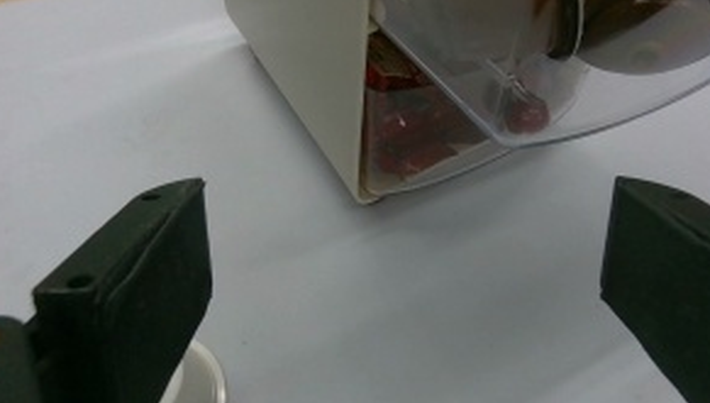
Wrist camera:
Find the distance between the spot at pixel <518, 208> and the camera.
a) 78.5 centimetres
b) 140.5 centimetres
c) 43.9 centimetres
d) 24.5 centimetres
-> d) 24.5 centimetres
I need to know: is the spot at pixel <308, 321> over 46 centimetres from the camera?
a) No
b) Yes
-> a) No
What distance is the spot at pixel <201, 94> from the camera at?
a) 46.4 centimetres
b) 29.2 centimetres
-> b) 29.2 centimetres
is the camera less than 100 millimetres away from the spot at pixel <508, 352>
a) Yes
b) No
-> b) No
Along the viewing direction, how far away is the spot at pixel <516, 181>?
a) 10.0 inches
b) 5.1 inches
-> a) 10.0 inches
